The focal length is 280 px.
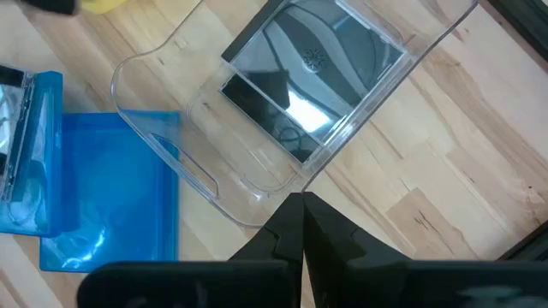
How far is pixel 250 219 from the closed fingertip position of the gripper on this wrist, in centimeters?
20.5

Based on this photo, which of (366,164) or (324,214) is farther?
(366,164)

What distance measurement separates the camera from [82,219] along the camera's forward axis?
293 millimetres

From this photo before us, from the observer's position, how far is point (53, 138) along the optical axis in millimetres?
284

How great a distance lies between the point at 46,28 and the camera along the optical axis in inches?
13.06

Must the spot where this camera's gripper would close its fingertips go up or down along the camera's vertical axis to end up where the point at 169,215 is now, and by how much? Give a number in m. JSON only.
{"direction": "down", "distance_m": 0.043}

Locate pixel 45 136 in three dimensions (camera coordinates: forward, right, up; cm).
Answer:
(28.4, -23.7, 2.1)

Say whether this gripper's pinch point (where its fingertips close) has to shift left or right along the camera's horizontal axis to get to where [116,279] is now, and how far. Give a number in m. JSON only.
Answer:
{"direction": "left", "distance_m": 0.030}

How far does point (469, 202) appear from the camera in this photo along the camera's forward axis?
0.284m

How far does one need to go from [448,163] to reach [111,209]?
1.170 feet

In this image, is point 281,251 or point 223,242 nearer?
point 281,251

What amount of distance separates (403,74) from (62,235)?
40.3cm

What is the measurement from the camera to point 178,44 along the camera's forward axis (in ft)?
1.039

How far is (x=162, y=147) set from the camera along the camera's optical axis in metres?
0.295

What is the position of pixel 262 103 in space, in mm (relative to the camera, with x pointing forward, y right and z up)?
(306, -14, 59)

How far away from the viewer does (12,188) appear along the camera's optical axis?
0.291 m

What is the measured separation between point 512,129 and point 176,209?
1.192ft

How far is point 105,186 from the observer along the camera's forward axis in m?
0.294

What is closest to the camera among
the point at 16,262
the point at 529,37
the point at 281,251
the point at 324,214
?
the point at 281,251

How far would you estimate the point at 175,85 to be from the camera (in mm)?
315

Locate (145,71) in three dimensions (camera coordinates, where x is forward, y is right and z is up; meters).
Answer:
(0.319, -0.149, 0.098)

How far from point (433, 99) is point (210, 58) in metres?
0.246

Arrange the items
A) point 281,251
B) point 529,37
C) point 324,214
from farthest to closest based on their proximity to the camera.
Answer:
point 529,37 > point 324,214 > point 281,251

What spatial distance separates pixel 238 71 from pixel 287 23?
75mm

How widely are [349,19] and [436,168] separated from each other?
18.5 cm

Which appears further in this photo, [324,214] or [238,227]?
[238,227]

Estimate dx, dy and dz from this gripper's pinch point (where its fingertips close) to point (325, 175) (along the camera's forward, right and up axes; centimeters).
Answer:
(18.9, 4.4, -0.2)
